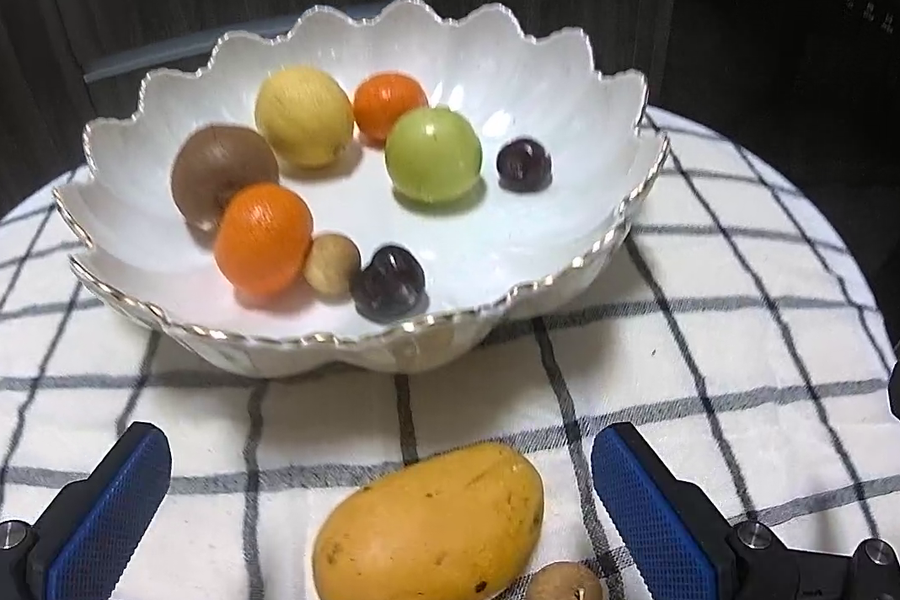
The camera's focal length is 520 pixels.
Question: I'm curious how wide the green fruit located at <431, 146> is. Give it in m.
Answer: Approximately 0.047 m

Question: Checking: how far is the white scalloped bowl located at <511, 256> from my camera right now (m)?
Answer: Approximately 0.230 m

Question: The green fruit located at <431, 146> is how far from the camera (m)?
Answer: Approximately 0.237 m

Question: checking depth order, the yellow mango located at <417, 549> or the lemon located at <304, 115> nearer the camera?
Answer: The yellow mango

Question: Find the real distance, not the image one, between the yellow mango located at <417, 549> and the lemon located at <304, 115>. Give it in m.
Answer: Approximately 0.214 m

